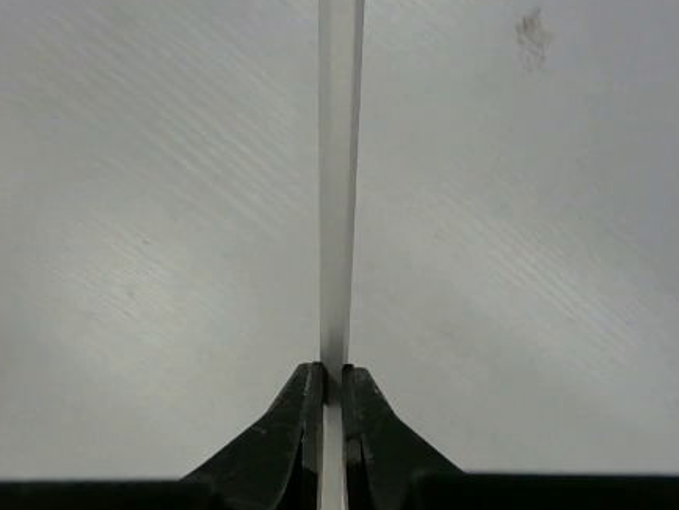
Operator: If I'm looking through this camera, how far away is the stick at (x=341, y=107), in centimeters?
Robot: 26.4cm.
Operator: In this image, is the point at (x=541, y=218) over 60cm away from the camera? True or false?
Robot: false
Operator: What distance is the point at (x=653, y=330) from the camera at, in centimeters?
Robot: 28.4cm, roughly.
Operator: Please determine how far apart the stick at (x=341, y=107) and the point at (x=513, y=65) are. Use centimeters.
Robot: Roughly 7.3cm in a straight line.
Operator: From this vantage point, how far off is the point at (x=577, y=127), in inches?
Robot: 10.5in from the camera.
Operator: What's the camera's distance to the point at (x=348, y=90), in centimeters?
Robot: The depth is 26.2cm.
